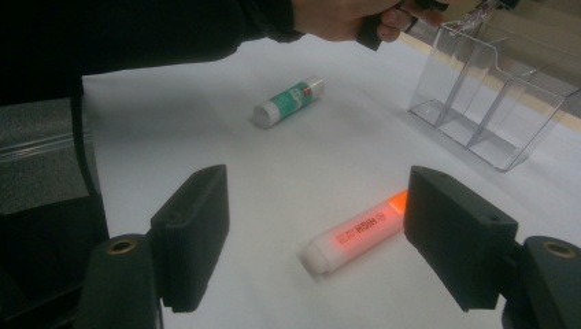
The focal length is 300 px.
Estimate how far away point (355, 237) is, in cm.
20.7
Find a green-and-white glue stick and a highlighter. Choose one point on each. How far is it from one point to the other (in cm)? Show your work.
Green-and-white glue stick: pixel (288, 100), depth ≈ 31.7 cm
Highlighter: pixel (355, 230), depth ≈ 21.1 cm
Offset across the image ≈ 12.4 cm
Depth offset = 31.7 - 21.1 = 10.6 cm
Total distance = sqrt(offset across the image^2 + depth offset^2) = sqrt(12.4^2 + 10.6^2) = 16.3 cm
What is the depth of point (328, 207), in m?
0.243
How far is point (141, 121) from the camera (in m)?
0.302
